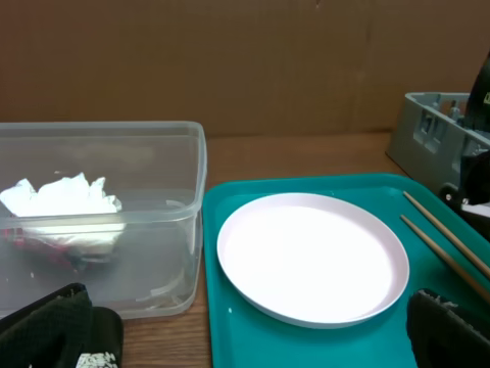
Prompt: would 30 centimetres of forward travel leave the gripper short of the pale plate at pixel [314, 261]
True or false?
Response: False.

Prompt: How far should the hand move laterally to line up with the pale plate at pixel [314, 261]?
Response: 64 millimetres to the right.

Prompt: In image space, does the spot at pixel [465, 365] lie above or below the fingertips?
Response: Below.

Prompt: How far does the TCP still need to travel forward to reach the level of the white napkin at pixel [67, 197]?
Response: 217 millimetres.

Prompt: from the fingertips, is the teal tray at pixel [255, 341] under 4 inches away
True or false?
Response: False.

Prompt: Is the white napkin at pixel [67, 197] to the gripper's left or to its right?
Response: Left.

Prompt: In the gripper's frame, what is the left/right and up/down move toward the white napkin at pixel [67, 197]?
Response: 182 millimetres to the left, 83 millimetres down.

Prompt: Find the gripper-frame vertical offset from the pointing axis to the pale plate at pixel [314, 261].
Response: 146 millimetres down.

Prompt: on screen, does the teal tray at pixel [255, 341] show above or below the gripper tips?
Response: Below.

